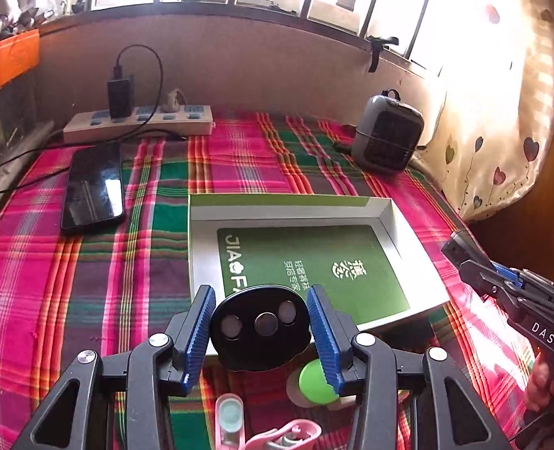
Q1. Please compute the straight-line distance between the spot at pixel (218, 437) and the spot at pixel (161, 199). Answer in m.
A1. 0.231 m.

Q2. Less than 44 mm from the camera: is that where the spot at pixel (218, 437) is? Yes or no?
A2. No.

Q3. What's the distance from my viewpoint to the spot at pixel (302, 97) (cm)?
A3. 48.6 cm.

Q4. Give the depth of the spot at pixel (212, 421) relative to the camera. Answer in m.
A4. 0.127 m.

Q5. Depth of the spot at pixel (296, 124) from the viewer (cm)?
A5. 48.2 cm.

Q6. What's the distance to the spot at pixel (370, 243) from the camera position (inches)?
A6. 11.1 in.

